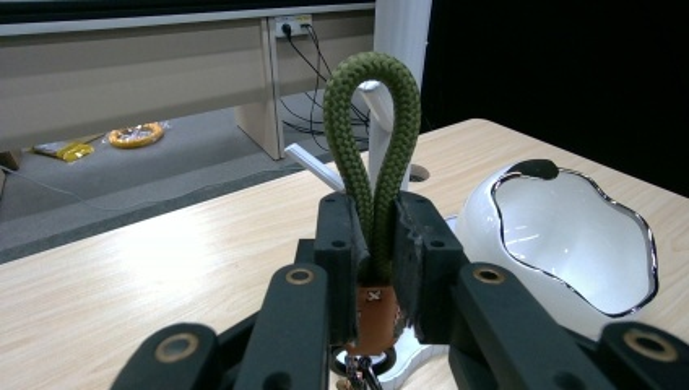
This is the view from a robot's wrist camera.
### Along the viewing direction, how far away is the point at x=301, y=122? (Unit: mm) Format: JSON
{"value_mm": 2002}

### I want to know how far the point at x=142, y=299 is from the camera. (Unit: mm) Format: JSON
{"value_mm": 300}

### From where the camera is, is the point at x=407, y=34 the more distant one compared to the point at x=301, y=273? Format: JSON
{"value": true}

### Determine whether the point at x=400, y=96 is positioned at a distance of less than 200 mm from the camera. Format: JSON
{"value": true}

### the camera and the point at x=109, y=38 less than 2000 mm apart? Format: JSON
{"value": true}

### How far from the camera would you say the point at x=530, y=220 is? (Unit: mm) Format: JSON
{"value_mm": 306}

